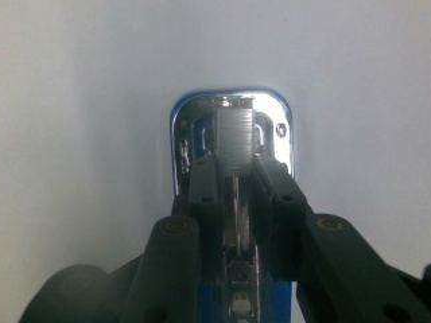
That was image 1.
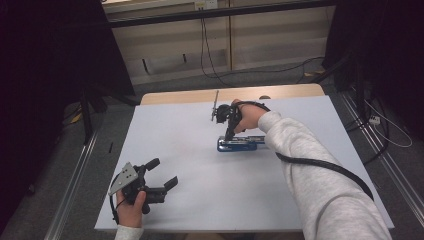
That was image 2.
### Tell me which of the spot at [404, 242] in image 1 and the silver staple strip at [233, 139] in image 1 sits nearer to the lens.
the silver staple strip at [233, 139] in image 1

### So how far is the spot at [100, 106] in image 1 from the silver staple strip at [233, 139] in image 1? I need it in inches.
3.3 inches

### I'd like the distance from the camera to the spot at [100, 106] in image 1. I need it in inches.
5.7 inches

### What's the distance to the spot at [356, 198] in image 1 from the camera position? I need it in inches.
5.8 inches

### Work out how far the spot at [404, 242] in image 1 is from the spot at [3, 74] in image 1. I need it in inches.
8.6 inches

